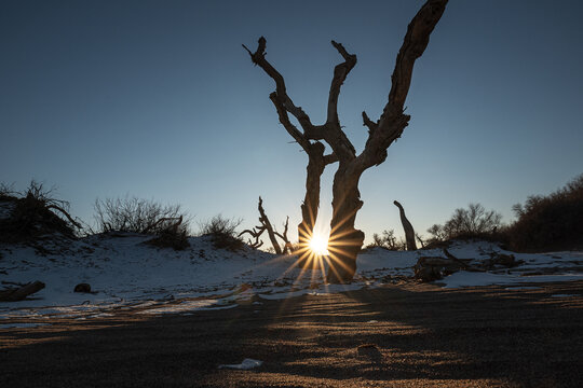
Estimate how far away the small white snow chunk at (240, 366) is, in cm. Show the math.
Opposite edges: (219, 365), (261, 365)
Physical span ≈ 18.6 cm
Span in pixels = 261 − 219 = 42 px
Focal length ≈ 370 px
Depth = focal length × physical span ÷ span in pixels = 370 × 18.6 ÷ 42 = 163.9 cm
